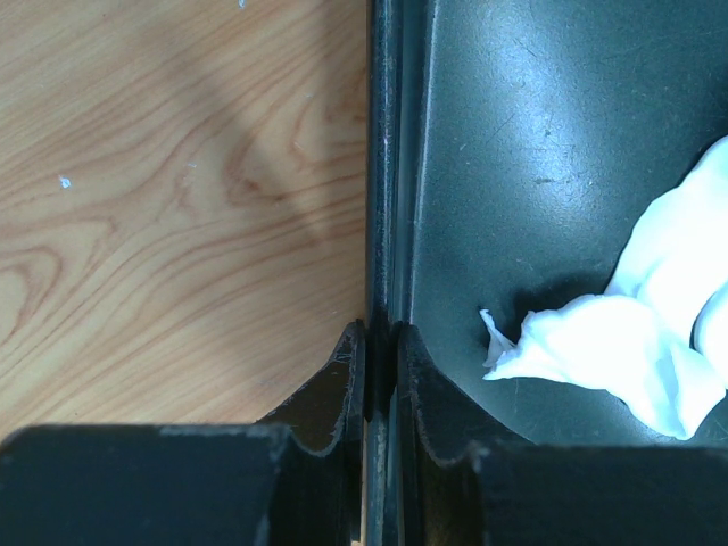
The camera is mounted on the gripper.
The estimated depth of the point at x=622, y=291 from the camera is 148 millimeters.
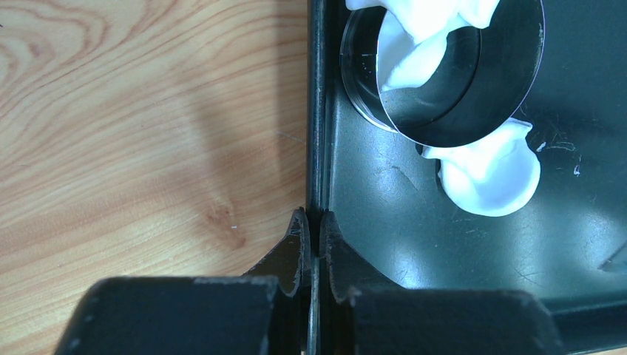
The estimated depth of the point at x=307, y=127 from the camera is 140 millimeters.
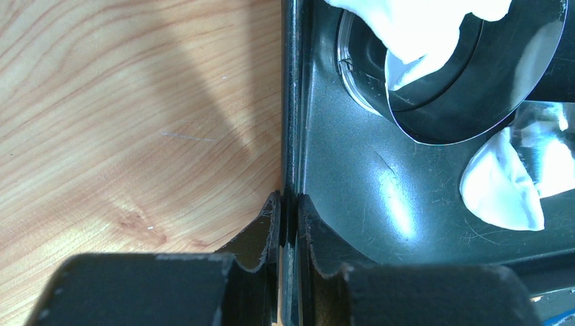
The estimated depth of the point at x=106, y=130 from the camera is 118 millimeters.
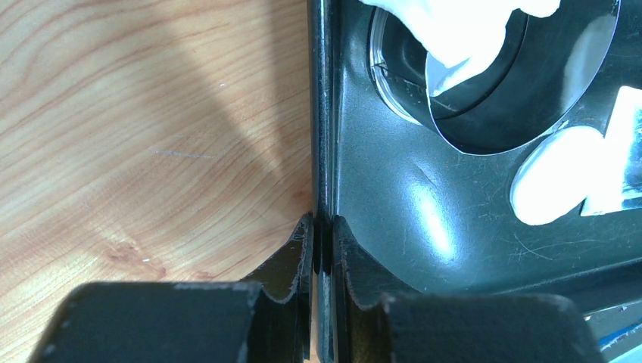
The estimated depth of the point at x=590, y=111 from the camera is 158 millimeters.
